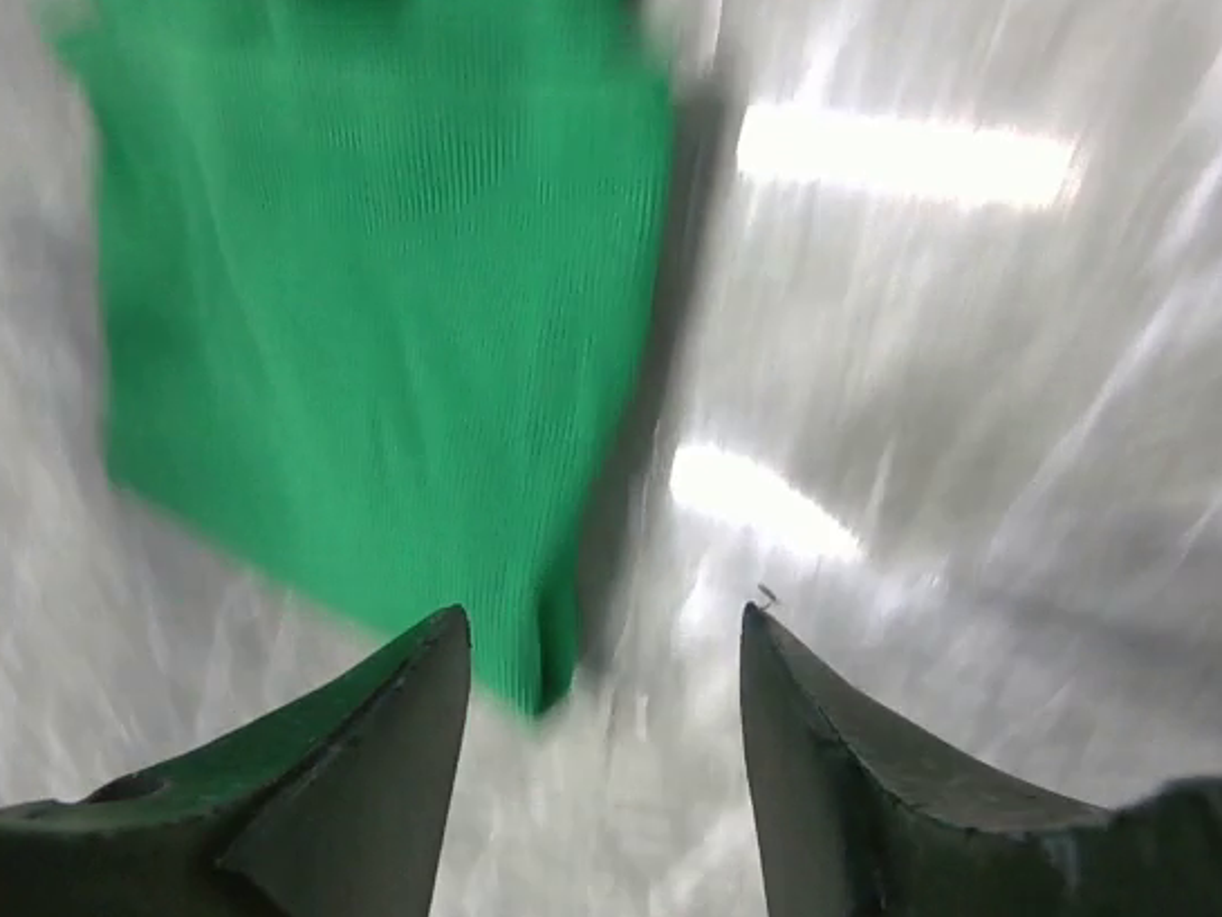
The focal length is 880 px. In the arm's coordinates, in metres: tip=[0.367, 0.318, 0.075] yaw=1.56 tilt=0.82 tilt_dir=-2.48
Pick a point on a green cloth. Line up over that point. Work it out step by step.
Green cloth: pixel (382, 202)
Where the gripper would land: (758, 545)
Offset right in the image ≈ -0.086 m
Offset up in the image ≈ 0.074 m
Image right, in the arm's axes = (cos(yaw), sin(yaw)) = (cos(1.56), sin(1.56)) = (0.011, 1.000)
Image up, in the arm's axes = (-sin(yaw), cos(yaw)) = (-1.000, 0.011)
Move = offset right × image right + offset up × image up = -0.086 × (0.011, 1.000) + 0.074 × (-1.000, 0.011) = (-0.075, -0.085) m
Target = tip + move = (0.367, 0.318) + (-0.075, -0.085) = (0.292, 0.233) m
Length of the move = √((-0.075)² + (-0.085)²) = 0.113 m
Already lined up (within 0.02 m)? 0.113 ≥ 0.02, so no
